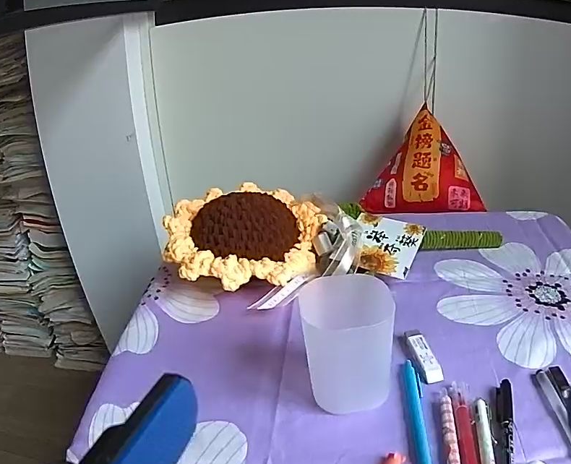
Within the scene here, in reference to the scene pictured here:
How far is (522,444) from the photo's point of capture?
28.1 cm

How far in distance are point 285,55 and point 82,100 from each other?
0.390m

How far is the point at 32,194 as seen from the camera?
0.957 meters

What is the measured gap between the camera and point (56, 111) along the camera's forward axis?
0.764 meters

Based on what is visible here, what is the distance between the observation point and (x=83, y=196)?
33.28 inches

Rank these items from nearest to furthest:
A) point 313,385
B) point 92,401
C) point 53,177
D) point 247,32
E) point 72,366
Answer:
point 313,385 → point 92,401 → point 247,32 → point 53,177 → point 72,366

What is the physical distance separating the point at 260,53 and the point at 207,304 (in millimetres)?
474

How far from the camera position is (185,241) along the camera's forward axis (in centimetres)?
52.3

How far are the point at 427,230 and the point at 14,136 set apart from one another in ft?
3.023

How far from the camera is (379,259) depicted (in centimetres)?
49.9

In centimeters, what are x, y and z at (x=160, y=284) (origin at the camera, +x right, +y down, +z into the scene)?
(-16.0, 6.3, 54.4)

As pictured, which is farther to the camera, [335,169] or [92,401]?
[335,169]

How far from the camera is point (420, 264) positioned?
0.528 metres

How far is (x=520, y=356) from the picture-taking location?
1.204 ft

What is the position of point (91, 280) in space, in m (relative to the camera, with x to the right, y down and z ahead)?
(-0.450, 0.103, 0.944)

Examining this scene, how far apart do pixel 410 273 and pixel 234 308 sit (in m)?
0.211

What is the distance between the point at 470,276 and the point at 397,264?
9.3 cm

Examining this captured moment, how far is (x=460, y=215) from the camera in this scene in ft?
2.058

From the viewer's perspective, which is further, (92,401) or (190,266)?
(190,266)

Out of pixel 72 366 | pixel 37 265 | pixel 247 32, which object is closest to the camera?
pixel 247 32

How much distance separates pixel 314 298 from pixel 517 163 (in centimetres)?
65.6

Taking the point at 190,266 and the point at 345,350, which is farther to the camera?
the point at 190,266

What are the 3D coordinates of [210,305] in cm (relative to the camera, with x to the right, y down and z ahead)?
(-8.7, 8.2, 49.9)
